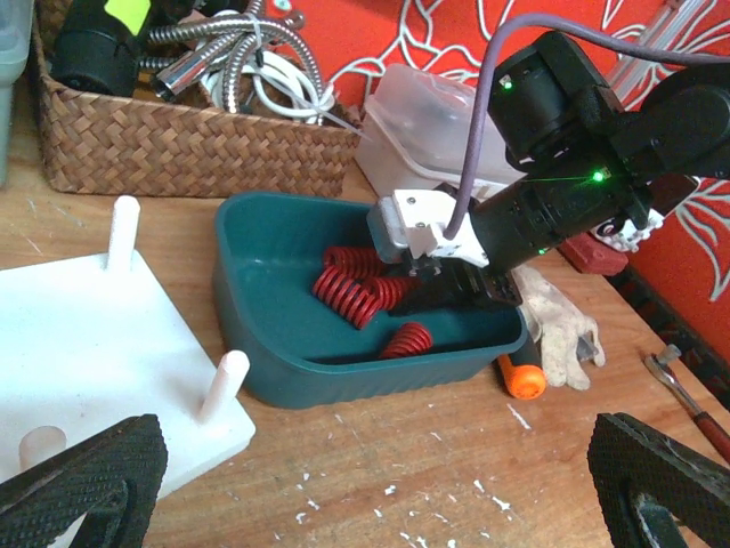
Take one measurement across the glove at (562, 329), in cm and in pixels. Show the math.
Actual size ≈ 13.7 cm
Opposite edges: (543, 278), (585, 389)
Apparent size = √((585 − 543)² + (389 − 278)²) = 119 px
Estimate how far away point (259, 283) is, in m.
0.35
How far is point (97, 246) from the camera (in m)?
0.32
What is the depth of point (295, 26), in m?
0.43
